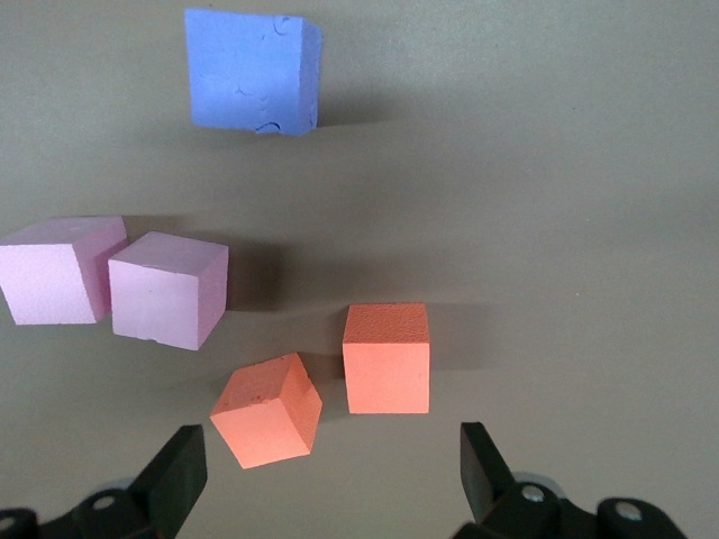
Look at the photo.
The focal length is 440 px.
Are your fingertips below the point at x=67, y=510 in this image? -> No.
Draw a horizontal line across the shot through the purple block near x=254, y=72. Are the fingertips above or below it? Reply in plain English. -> The fingertips appear below the purple block near x=254, y=72 in the shot.
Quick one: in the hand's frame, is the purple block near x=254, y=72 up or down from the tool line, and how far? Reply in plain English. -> 16 centimetres up in the tool frame.
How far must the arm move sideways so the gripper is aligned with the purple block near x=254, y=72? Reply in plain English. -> 5 centimetres to the left, approximately.
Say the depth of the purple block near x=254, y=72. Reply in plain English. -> Looks like 23 centimetres.
